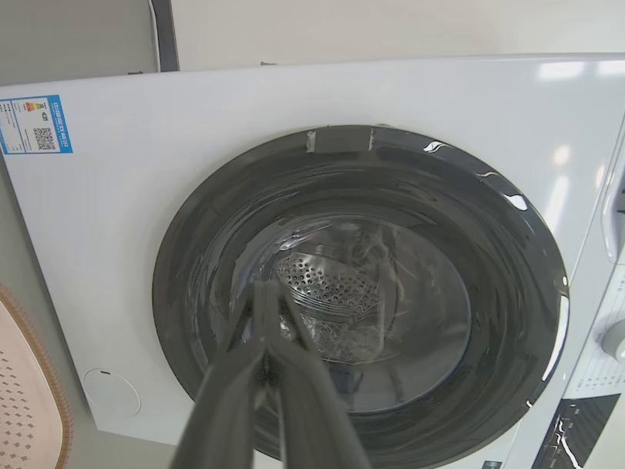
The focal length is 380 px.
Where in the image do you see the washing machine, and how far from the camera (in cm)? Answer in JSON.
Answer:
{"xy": [124, 224], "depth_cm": 41.6}

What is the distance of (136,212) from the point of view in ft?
1.349

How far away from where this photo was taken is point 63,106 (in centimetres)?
36.9

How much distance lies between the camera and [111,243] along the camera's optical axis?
42.4 cm

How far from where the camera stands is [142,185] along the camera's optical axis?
40.1 centimetres

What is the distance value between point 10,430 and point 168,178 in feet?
1.090

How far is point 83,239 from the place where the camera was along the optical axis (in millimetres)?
421

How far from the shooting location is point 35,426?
0.363m

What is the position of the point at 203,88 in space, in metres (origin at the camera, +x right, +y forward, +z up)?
(-0.108, 0.368, 0.144)

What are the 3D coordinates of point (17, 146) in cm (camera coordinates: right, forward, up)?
(-32.4, 38.1, 9.8)

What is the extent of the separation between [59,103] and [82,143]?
4.4cm

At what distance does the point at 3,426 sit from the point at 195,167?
35.7 centimetres

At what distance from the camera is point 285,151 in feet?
1.225

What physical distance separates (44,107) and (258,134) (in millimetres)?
227

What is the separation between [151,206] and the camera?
0.409 m
